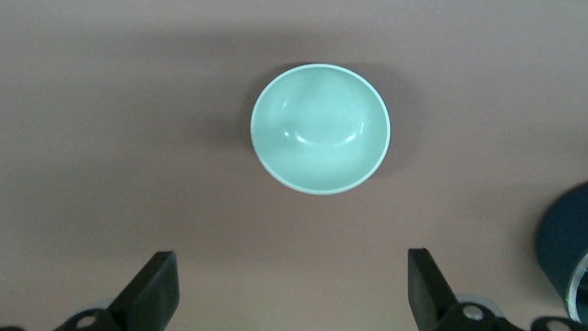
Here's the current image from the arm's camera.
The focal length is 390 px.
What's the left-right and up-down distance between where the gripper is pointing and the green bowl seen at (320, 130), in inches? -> Lining the jaws up with the green bowl requires a translation of 0.6 inches right and 0.4 inches up.
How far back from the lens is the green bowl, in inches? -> The green bowl appears at a camera distance of 16.7 inches.
